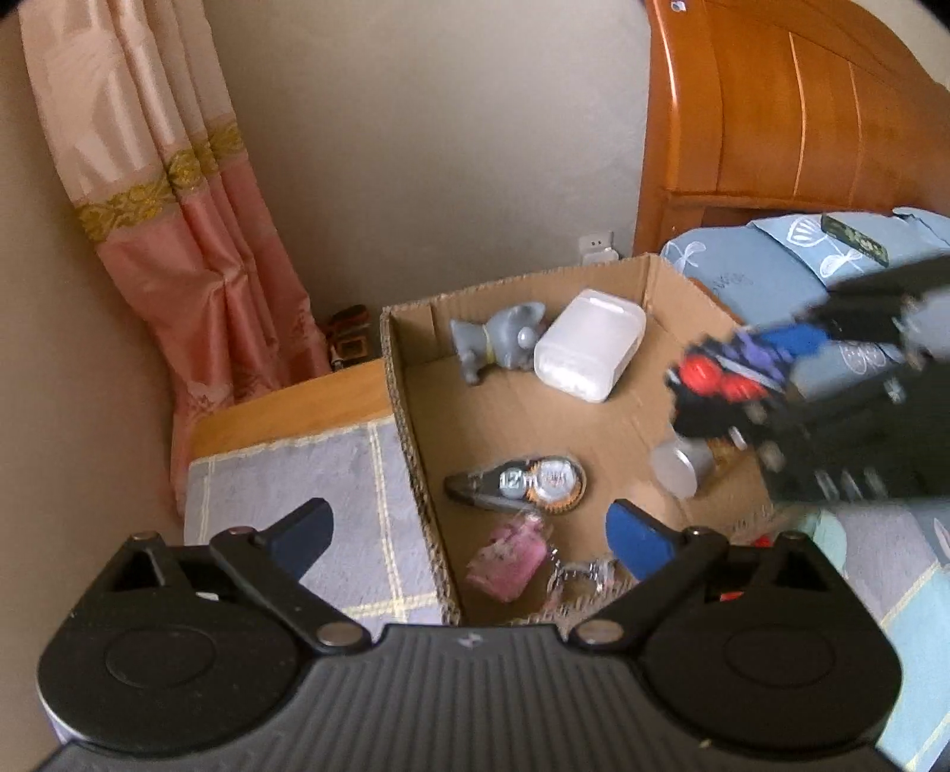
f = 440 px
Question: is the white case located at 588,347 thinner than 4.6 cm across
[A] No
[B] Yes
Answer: [A] No

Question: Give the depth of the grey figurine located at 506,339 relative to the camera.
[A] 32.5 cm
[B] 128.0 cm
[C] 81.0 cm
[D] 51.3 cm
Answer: [A] 32.5 cm

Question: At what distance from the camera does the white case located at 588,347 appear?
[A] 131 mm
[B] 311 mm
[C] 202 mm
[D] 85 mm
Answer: [B] 311 mm

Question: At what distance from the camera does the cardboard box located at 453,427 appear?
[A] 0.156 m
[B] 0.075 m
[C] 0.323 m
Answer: [C] 0.323 m

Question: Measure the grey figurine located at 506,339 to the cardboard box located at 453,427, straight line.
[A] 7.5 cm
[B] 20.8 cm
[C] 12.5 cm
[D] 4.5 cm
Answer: [A] 7.5 cm

